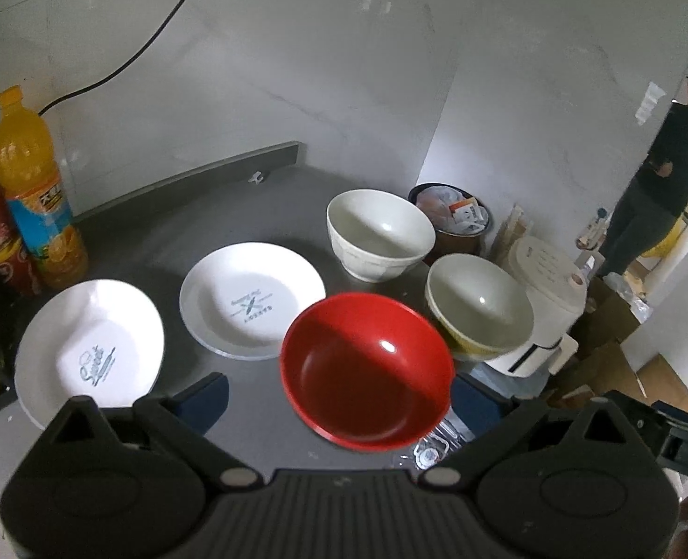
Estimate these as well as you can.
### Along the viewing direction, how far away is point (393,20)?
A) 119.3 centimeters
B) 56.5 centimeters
B

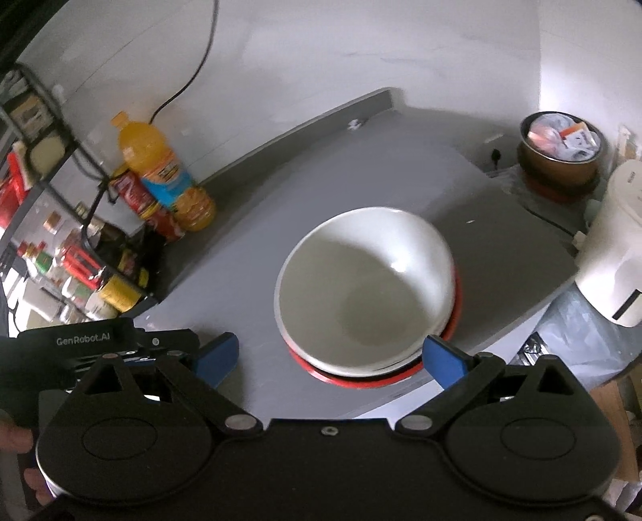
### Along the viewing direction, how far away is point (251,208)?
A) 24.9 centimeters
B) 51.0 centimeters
B

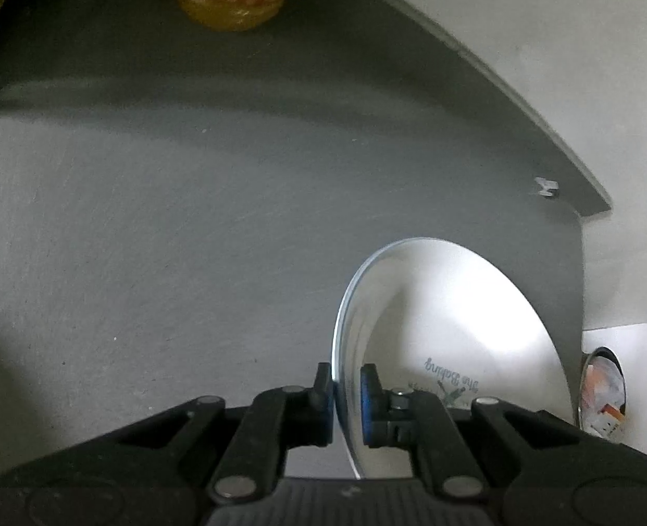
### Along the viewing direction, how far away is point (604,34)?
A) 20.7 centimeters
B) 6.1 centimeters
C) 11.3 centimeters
A

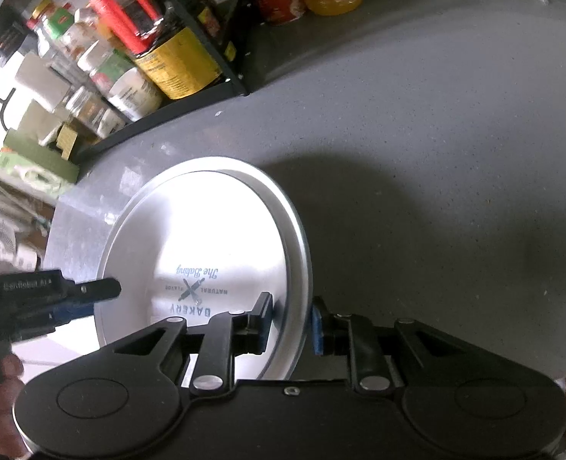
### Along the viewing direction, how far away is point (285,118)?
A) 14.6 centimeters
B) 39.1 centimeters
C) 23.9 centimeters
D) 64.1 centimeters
C

